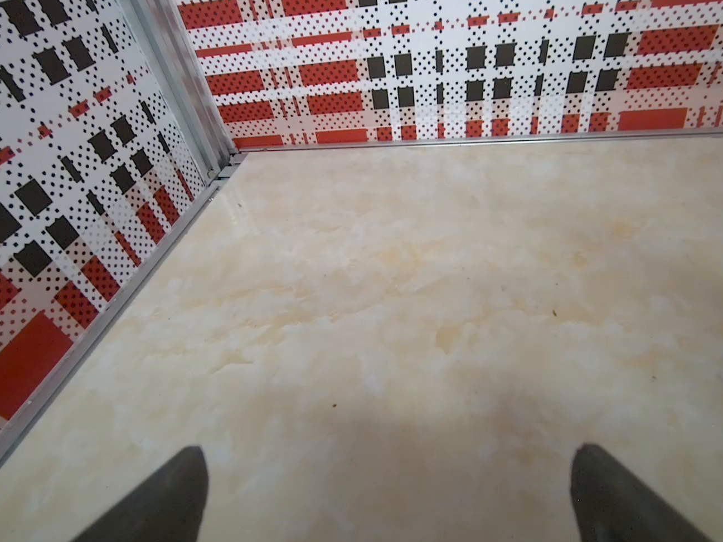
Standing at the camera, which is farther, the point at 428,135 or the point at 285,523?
the point at 428,135

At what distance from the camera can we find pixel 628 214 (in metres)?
0.281

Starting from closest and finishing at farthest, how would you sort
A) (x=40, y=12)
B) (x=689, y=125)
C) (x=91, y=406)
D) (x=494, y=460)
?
(x=494, y=460) → (x=91, y=406) → (x=40, y=12) → (x=689, y=125)

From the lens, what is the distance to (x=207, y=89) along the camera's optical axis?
0.459 metres

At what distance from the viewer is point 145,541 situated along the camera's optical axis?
7.9 cm

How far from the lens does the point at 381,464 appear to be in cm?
19.1

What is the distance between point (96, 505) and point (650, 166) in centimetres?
45.8

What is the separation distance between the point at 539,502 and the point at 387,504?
0.068 metres

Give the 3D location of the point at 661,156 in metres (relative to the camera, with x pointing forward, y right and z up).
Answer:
(0.327, 0.280, 0.100)

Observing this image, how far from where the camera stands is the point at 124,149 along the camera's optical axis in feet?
1.290

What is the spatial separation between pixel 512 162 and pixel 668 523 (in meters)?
0.339

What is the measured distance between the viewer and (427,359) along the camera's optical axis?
0.740 feet

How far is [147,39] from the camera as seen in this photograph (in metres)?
0.398

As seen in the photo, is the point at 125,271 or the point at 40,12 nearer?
the point at 40,12

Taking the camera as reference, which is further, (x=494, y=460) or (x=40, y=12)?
(x=40, y=12)

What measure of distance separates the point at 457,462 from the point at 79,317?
350 mm

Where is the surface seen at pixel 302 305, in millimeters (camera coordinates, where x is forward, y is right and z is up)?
(275, -41, -23)

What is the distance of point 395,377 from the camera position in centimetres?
22.1

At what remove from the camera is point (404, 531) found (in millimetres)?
170

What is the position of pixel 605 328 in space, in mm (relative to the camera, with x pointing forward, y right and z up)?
(217, 147, -32)

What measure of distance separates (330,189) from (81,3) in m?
0.265

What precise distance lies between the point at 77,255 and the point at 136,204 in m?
0.080

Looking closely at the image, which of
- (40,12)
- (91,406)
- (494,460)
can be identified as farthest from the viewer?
(40,12)
